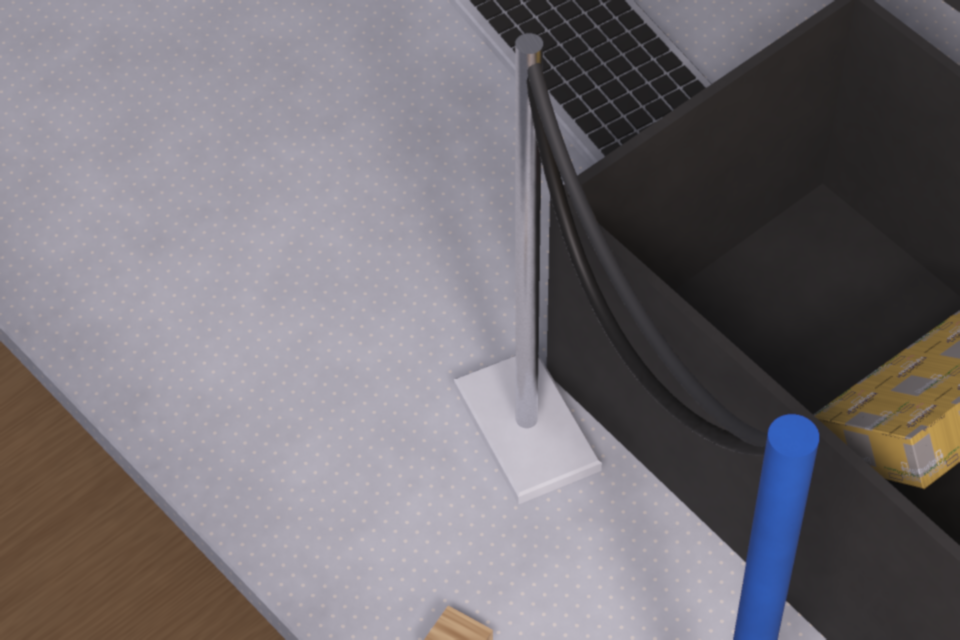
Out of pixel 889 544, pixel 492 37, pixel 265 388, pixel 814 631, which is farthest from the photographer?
pixel 492 37

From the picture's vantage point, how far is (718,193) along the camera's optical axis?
1.70 m

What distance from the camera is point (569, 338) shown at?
164.3cm

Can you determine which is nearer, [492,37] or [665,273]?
[665,273]

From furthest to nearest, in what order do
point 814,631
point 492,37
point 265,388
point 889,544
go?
1. point 492,37
2. point 265,388
3. point 814,631
4. point 889,544

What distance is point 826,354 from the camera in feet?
5.63

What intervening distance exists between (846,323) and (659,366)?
24.7 centimetres

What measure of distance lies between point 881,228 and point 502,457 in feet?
1.23

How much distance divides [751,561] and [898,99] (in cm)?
53.7

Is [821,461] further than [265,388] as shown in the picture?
No

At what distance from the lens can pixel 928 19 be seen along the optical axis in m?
1.92

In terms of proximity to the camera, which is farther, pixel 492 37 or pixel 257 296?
pixel 492 37

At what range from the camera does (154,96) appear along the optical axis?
188.3 centimetres

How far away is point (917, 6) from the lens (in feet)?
6.33

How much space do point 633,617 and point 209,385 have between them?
0.38m

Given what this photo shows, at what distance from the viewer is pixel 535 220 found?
1.46 meters

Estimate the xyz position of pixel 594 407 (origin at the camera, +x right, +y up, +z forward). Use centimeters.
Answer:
(8.6, -6.6, 167.7)

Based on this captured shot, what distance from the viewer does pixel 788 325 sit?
1.73 metres

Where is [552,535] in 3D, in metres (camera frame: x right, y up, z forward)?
(0.053, -0.158, 1.631)

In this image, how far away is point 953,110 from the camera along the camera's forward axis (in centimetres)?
161.9

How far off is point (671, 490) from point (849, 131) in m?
0.32

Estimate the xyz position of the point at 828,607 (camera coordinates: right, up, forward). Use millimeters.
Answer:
(242, -200, 1547)

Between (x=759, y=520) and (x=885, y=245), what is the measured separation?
0.61 metres
